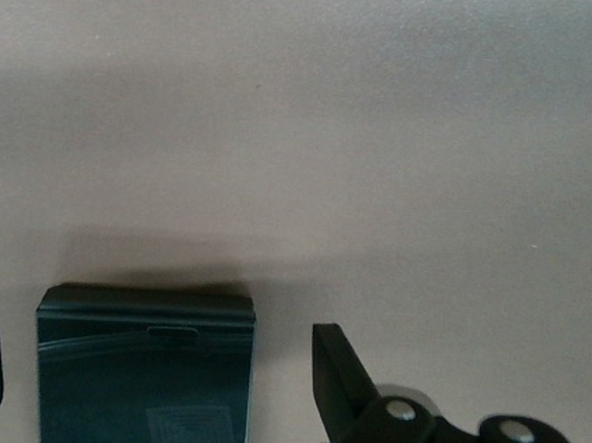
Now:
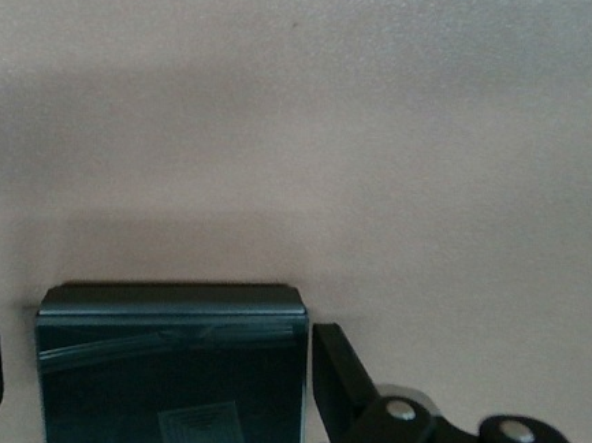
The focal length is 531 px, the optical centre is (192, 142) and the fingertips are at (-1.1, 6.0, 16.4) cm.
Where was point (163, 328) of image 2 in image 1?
[154, 327]
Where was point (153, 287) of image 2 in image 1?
[143, 292]
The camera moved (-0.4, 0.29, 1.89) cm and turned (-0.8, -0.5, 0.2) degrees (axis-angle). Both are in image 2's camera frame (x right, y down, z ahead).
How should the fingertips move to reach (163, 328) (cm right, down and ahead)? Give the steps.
Match in image 1: (154, 327)
Lens distortion: small, but the point shifts too little to triangulate reliably
Depth by eye ≈ 13.4 cm
Right of the camera = (x − centre x) × depth / focal length = (163 − 192) × 13.4 / 531 = -0.7 cm
Down from the camera = (y − centre y) × depth / focal length = (328 − 142) × 13.4 / 531 = 4.7 cm
Offset = (right, down, depth) − fingertips = (-0.7, 4.7, 13.4) − (-1.1, 6.0, 16.4) = (0.4, -1.3, -3.0) cm
Between the fingers? maybe
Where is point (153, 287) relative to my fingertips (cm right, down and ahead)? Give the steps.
Match in image 1: (143, 292)
Lens distortion: small
With the camera's turn undone = (143, 292) rotated by (0.8, 0.5, -0.2) degrees = (148, 284)
Parallax in x = 148 − 153 = -5 px, too small to triangulate
Depth by eye ≈ 14.7 cm
Right of the camera = (x − centre x) × depth / focal length = (153 − 192) × 14.7 / 531 = -1.1 cm
Down from the camera = (y − centre y) × depth / focal length = (287 − 142) × 14.7 / 531 = 4.0 cm
Offset = (right, down, depth) − fingertips = (-1.1, 4.0, 14.7) − (-1.1, 6.0, 16.4) = (0.0, -2.0, -1.7) cm
Between the fingers? no
